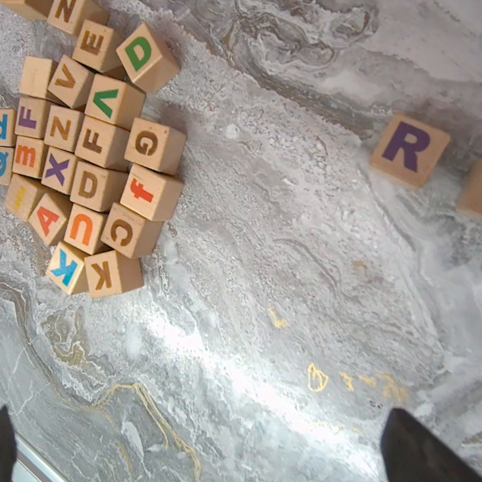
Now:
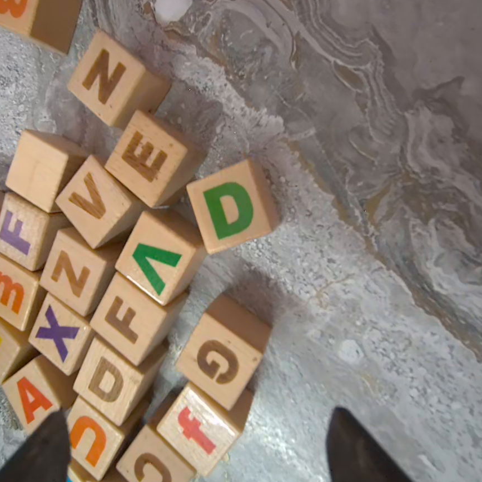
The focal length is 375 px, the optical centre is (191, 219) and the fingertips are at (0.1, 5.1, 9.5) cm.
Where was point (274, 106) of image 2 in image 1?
[166, 5]
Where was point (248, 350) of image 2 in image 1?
[161, 128]
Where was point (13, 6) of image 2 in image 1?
out of view
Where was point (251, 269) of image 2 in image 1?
[169, 104]
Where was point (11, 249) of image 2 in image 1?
[26, 129]
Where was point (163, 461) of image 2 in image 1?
[126, 220]
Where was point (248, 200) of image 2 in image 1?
[148, 43]
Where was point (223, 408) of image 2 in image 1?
[154, 170]
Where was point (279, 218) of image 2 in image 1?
[177, 65]
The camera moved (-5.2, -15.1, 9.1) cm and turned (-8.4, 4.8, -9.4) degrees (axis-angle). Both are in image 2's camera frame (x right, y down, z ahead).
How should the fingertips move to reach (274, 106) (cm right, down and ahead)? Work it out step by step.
Match in image 1: (166, 5)
Lens distortion: small, but non-square pixels can throw off triangulation
Depth ≈ 17.4 cm
Right of the camera ≈ 3.8 cm
Down from the camera ≈ -4.9 cm
Offset = (right, down, depth) − fingertips = (3.8, -4.9, 17.4) − (0.1, 5.1, 9.5) = (3.7, -10.0, 7.9) cm
Between the fingers? no
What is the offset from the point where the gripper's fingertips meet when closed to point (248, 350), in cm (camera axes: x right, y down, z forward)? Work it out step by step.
Match in image 1: (161, 128)
Lens distortion: small
Without the rotation = (161, 128) rotated by (8.4, -4.8, 9.4) degrees = (148, 60)
Disparity in y = 60 − 350 = -290 px
Pixels from centre = 60 − 219 = -159 px
Depth = (focal length × move down − pixels from centre × move ahead) / disparity = (375 × (-15.1) − (-159) × 9.1) / (-290) = (-5662.5 − (-1446.9)) / (-290) = -4215.6 / (-290) = 14.5 cm
Right of the camera ≈ 2.2 cm
Down from the camera ≈ 4.7 cm
Offset = (right, down, depth) − fingertips = (2.2, 4.7, 14.5) − (0.1, 5.1, 9.5) = (2.1, -0.4, 5.0) cm
Between the fingers? no
